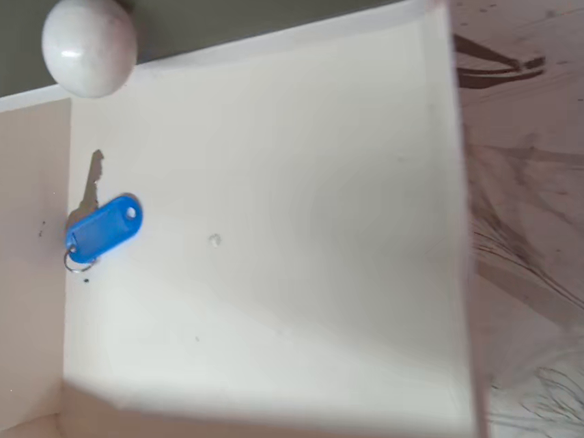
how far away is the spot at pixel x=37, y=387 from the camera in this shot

That's 20.3 cm.

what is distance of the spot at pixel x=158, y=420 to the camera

20.1 cm or so.

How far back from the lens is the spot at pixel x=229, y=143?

It's roughly 20.8 cm from the lens.

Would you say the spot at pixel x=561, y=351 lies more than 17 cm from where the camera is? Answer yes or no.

Yes

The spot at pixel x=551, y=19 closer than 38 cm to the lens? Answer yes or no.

Yes

